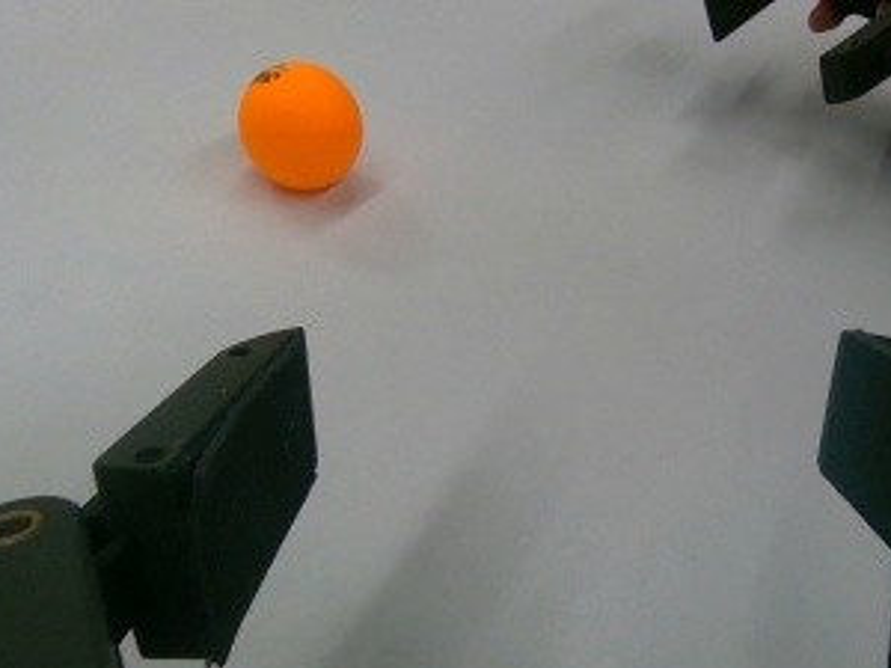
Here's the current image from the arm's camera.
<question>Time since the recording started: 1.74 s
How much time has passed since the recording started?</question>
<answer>1.74 seconds have passed since the recording started.</answer>
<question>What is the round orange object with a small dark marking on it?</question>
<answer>It is an orange ball that looks like a ping-pong ball.</answer>
<question>Quick check: width of the ball at (301, 126)? Use a full sentence.</question>
<answer>The real width of the ball at (301, 126) is roughly 3.9 cm.</answer>
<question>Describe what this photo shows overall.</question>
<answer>An orange ball rests on a plain pale grey surface, casting a soft shadow. The dark jaws of a gripper reach in from the left and right sides, with nothing held between them. More dark parts and a bit of something reddish show in the top right corner.</answer>
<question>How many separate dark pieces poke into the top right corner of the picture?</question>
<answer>There are two dark pieces in the top right corner.</answer>
